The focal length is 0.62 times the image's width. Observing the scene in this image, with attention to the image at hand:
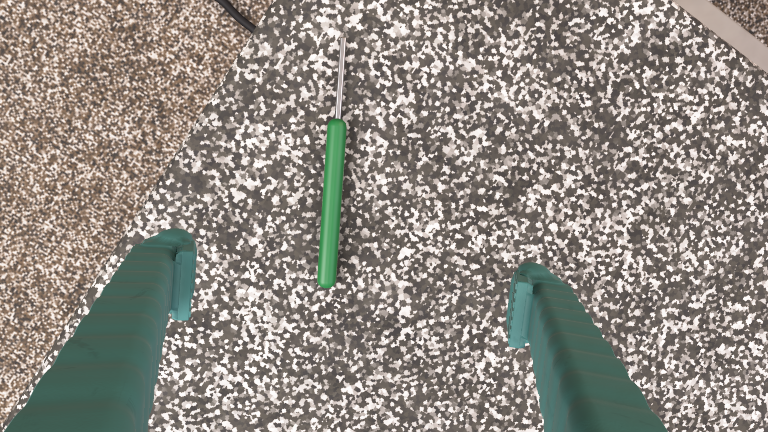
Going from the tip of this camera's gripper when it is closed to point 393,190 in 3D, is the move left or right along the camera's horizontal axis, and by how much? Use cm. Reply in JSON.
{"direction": "right", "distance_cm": 2.7}

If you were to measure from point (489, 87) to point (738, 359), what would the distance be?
1.265 ft

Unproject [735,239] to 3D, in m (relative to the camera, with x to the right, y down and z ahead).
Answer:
(0.358, 0.024, 0.488)

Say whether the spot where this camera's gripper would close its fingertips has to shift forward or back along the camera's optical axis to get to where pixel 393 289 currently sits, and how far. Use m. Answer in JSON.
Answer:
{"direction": "forward", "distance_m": 0.171}

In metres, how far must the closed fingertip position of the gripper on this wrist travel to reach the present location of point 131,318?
0.16

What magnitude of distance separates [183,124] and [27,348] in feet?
2.31

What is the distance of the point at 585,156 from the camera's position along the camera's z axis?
18.51 inches

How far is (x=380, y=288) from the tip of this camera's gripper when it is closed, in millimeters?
173

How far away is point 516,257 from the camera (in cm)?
47.5

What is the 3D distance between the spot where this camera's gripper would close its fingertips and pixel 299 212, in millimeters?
176

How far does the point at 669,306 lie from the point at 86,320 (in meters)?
0.52

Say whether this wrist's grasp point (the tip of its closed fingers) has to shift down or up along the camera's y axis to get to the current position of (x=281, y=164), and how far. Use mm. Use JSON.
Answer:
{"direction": "up", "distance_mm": 90}

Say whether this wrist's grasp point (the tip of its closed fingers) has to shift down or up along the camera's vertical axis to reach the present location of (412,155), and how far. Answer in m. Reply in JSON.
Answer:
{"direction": "up", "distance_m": 0.100}

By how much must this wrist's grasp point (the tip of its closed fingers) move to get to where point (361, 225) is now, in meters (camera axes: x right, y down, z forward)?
(-0.004, -0.033, 0.163)

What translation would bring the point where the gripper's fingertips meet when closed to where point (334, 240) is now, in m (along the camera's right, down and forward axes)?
(-0.028, -0.019, 0.146)

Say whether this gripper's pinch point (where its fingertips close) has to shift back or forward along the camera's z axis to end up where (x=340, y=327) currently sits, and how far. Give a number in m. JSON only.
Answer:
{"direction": "forward", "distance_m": 0.171}

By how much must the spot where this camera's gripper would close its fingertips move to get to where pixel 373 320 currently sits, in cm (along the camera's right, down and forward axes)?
(0.7, 6.1, 17.2)

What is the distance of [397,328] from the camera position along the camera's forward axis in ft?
1.55

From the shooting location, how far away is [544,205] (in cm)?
47.2

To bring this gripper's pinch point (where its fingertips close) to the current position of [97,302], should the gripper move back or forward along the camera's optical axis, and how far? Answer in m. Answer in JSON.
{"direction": "back", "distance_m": 0.139}
